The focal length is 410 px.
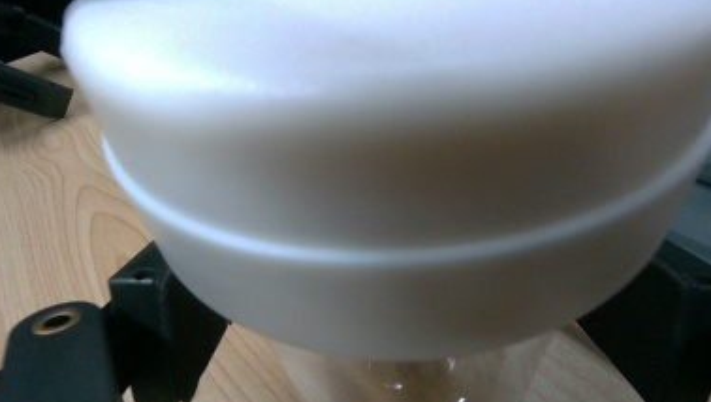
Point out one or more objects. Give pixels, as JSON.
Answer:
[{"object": "lid", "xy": [401, 149]}]

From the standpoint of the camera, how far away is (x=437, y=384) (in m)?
0.106

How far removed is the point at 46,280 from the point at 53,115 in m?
0.150

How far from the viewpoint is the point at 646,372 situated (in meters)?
0.070

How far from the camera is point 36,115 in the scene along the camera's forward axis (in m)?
0.286

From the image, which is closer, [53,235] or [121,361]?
[121,361]

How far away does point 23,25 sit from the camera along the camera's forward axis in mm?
315

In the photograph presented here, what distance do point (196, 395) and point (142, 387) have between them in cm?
7.2

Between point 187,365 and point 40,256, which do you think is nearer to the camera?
point 187,365

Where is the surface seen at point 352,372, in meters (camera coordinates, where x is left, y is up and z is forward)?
(0.001, -0.048, 0.113)

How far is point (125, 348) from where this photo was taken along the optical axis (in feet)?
0.216

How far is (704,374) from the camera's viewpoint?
65mm

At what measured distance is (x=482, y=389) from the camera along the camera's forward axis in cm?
10.2

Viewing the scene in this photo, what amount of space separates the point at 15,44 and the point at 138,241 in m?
0.254

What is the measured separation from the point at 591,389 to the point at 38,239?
0.774 ft

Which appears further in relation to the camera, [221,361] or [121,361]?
[221,361]

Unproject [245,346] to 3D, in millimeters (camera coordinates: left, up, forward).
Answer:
(38, -51, 141)

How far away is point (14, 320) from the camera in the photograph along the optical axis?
0.530 feet
